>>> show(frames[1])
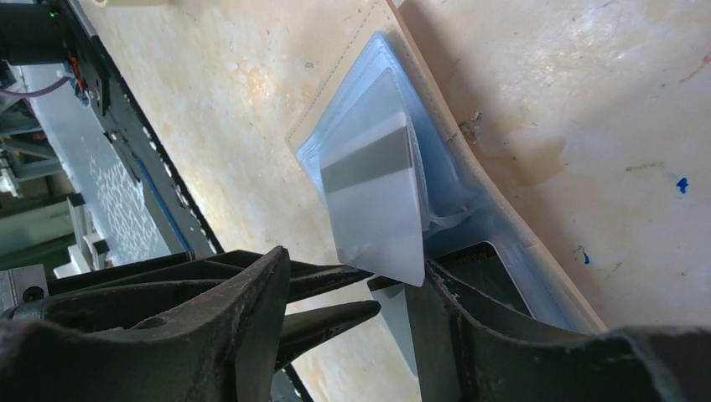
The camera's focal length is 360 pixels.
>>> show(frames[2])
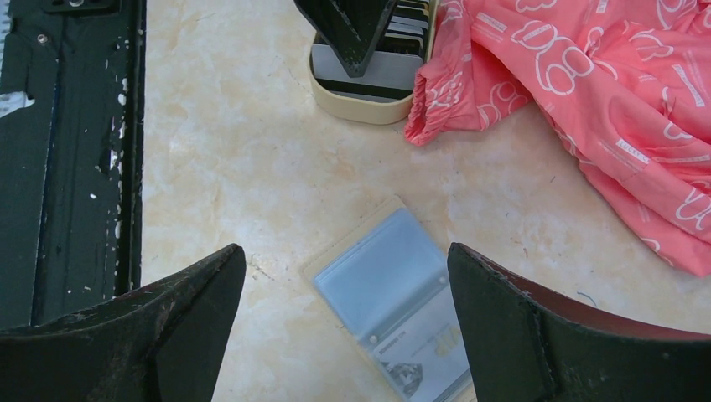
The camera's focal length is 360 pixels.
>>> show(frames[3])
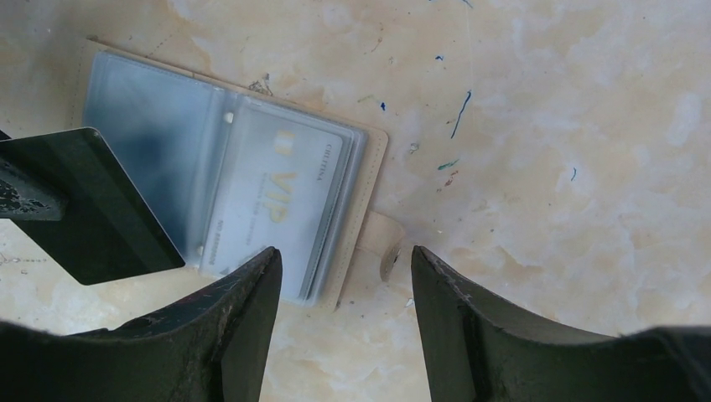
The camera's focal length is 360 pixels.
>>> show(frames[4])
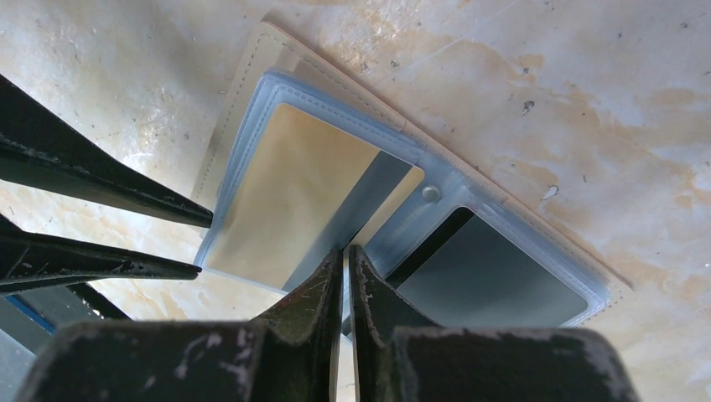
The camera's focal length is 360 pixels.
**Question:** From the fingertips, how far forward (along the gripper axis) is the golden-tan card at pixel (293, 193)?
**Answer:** 11 millimetres.

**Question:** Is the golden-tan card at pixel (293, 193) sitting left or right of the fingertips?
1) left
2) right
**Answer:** 1) left

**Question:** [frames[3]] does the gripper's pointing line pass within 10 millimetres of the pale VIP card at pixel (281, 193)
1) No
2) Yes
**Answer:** 1) No

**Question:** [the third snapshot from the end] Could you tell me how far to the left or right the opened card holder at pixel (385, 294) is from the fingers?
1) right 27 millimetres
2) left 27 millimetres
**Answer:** 1) right 27 millimetres

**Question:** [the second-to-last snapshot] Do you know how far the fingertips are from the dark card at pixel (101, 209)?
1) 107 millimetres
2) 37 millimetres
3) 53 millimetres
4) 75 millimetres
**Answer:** 1) 107 millimetres

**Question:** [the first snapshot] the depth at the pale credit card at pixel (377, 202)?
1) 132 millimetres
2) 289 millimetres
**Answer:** 1) 132 millimetres

